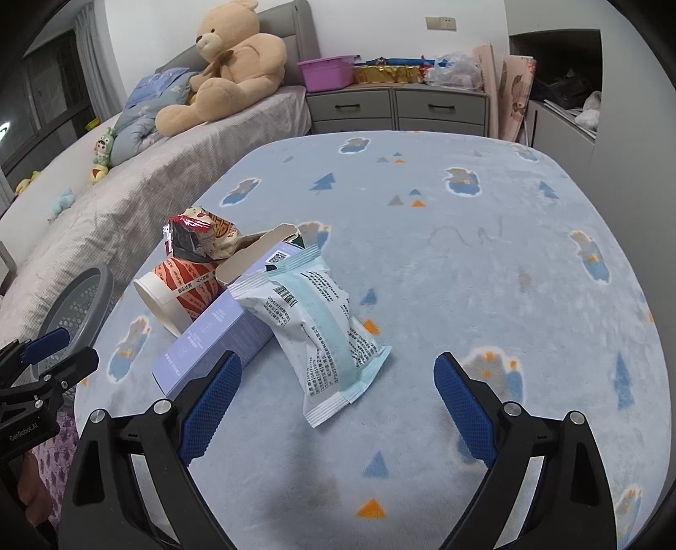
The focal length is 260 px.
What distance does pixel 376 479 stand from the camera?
4.81 inches

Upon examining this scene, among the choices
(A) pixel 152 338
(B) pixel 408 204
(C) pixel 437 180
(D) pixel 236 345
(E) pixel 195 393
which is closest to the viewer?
(E) pixel 195 393

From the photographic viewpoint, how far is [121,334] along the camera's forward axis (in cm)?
22.9

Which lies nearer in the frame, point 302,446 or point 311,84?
point 302,446

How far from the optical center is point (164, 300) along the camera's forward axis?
6.80 inches

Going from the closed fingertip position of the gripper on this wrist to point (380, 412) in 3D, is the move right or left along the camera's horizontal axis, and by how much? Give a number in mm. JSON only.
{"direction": "right", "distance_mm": 26}

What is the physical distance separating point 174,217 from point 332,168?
0.921 feet

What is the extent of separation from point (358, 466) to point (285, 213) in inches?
11.36

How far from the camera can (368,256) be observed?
24.4 cm

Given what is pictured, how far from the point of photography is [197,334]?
16.0cm

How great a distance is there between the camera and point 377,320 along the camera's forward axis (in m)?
0.198

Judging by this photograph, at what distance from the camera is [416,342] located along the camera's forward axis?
0.590 ft

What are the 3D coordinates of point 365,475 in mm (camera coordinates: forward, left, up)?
(125, -16, -116)

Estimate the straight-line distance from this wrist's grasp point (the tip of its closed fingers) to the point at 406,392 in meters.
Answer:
0.063

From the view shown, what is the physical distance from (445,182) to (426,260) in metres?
0.162

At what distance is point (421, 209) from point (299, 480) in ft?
0.937

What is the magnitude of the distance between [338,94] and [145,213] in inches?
41.96

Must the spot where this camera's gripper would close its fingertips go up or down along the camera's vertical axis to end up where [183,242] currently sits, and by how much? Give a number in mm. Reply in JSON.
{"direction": "up", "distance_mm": 70}

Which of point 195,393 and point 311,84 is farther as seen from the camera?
point 311,84

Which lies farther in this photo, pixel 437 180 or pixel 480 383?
pixel 437 180

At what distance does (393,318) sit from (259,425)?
128 millimetres

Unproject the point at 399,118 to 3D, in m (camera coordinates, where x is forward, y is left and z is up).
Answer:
(1.080, -0.306, 0.822)

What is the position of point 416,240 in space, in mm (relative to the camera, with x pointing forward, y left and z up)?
(248, -78, 42)

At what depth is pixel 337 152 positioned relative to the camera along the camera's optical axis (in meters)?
0.432

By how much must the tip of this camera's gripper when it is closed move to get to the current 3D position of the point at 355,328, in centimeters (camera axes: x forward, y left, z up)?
(4.5, -1.1, 0.6)

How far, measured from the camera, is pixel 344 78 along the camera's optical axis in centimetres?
103.2

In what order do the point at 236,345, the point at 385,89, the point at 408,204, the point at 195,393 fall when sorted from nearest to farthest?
the point at 195,393 < the point at 236,345 < the point at 408,204 < the point at 385,89
